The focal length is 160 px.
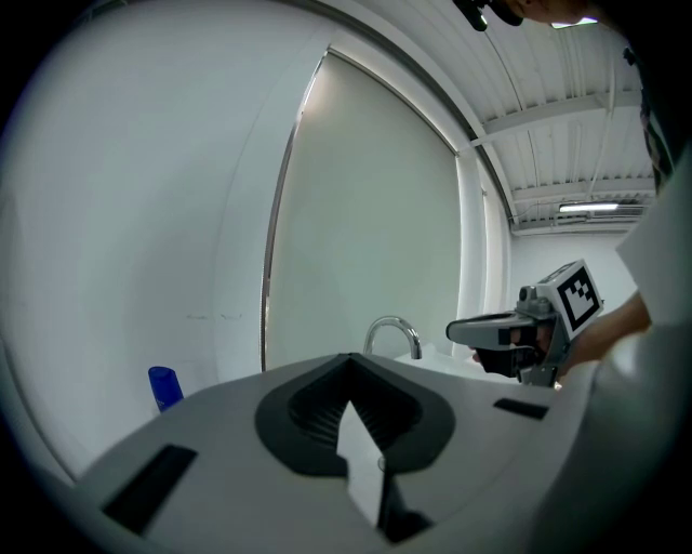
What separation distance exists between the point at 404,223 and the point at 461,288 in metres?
0.923

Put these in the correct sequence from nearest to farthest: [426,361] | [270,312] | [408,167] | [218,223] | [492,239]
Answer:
[218,223], [270,312], [426,361], [408,167], [492,239]

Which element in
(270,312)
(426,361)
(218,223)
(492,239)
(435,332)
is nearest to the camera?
(218,223)

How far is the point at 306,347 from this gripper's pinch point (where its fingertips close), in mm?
465

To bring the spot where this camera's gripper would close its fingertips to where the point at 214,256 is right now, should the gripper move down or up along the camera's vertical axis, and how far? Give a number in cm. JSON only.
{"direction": "up", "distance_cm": 9.2}

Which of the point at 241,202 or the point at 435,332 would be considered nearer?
the point at 241,202

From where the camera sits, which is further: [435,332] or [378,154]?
[435,332]

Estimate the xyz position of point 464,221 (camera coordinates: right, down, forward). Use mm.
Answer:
(1068, -503, 1249)

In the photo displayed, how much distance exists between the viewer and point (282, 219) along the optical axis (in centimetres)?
46.6

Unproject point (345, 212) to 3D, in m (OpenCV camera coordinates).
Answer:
(-0.003, -0.239, 0.585)

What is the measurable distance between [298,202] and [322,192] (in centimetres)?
10.1

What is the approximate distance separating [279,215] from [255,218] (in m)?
0.170

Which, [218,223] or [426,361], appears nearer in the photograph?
[218,223]

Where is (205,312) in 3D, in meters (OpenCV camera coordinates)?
(-0.274, 0.069, 0.257)

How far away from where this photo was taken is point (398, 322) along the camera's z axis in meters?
0.339

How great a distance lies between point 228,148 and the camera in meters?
0.257

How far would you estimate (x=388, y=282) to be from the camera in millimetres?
716

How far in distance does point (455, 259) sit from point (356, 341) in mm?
1065

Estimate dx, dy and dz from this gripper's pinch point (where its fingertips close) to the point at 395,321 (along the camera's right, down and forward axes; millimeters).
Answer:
(100, 46, 235)

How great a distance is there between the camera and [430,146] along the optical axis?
0.989 meters

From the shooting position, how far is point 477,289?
114.3 centimetres

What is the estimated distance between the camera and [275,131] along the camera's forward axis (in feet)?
1.001

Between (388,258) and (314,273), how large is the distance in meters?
0.356

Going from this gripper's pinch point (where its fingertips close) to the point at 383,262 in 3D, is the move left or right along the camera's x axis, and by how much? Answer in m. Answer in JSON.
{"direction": "right", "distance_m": 0.152}

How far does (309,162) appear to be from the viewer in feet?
1.652

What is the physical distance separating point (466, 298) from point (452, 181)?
3.392 feet

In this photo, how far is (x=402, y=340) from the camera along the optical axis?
2.579ft
